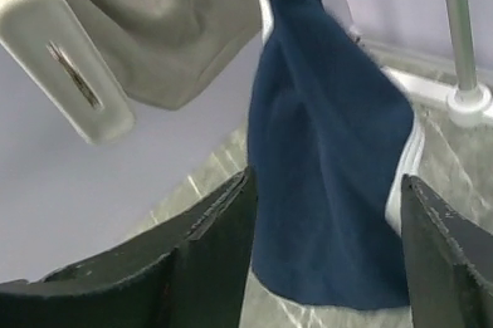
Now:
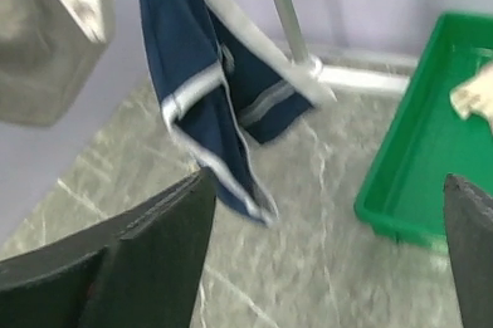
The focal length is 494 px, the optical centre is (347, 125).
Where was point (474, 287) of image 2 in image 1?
on the gripper
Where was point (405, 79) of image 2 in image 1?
out of view
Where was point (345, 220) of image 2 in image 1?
out of view
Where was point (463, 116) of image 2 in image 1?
out of view
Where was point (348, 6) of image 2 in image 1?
out of view
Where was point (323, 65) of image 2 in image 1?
[492, 98]
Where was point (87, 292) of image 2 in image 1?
on the gripper
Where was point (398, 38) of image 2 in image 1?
out of view
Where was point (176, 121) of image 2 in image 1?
moved
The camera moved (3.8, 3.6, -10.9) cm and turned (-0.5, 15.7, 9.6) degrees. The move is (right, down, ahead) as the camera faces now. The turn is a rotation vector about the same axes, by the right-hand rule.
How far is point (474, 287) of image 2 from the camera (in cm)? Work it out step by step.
In image 1: it moves with the camera, so can't triangulate
Estimated depth ~ 11.3 cm
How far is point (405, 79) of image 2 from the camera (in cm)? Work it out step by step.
In image 1: out of view, so can't triangulate
Estimated depth ~ 72.1 cm
